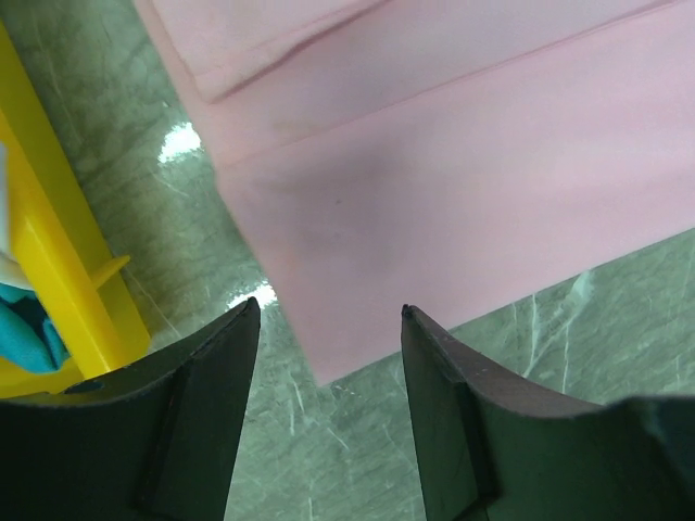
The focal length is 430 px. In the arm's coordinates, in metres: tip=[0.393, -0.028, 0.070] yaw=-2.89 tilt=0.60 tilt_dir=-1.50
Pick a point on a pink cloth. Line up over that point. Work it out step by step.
Pink cloth: pixel (445, 156)
Going straight down, the gripper lands at: (320, 264)
Offset right in the image ~ 0.059 m
Offset up in the image ~ 0.051 m
Image right, in the arm's axes = (cos(yaw), sin(yaw)) = (cos(-2.89), sin(-2.89)) = (-0.969, -0.249)
Image up, in the arm's axes = (-sin(yaw), cos(yaw)) = (0.249, -0.969)
Move = offset right * image right + offset up * image up = 0.059 * (-0.969, -0.249) + 0.051 * (0.249, -0.969) = (-0.044, -0.064) m
Target = tip + move = (0.393, -0.028) + (-0.044, -0.064) = (0.349, -0.092) m
Distance to move = sqrt((-0.044)**2 + (-0.064)**2) = 0.078 m
Lined up before the move (within 0.02 m)? 0.078 >= 0.02, so no
